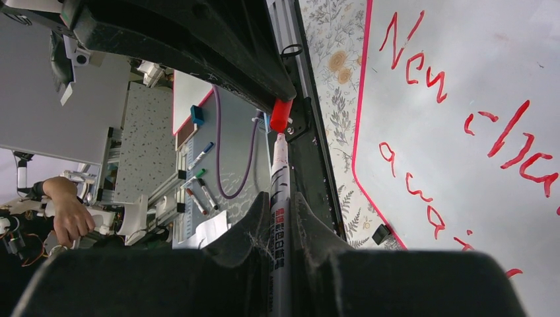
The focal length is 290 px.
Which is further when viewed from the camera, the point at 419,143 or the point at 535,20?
the point at 419,143

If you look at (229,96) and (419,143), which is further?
(229,96)

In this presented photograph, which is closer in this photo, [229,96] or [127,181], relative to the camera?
[229,96]

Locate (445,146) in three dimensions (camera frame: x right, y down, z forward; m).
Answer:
(0.122, -0.011, 0.213)

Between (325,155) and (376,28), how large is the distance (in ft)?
0.907

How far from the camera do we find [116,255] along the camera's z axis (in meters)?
0.033

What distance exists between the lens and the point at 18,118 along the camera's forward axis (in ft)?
6.217

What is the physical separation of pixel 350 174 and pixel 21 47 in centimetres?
257.8

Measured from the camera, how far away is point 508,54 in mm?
146

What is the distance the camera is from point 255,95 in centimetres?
19.4

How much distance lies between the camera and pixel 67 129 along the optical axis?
2050 mm

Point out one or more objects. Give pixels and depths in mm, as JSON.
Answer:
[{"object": "white marker", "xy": [279, 166], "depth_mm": 160}]

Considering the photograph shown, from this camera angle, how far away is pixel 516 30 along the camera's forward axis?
0.138 metres

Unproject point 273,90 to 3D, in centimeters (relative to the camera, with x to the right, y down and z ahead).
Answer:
(-0.6, -4.7, 18.8)

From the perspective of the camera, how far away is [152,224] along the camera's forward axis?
0.968 meters

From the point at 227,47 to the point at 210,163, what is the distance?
64.5 centimetres

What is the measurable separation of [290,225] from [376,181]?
0.885ft

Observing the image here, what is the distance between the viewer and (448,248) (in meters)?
0.252
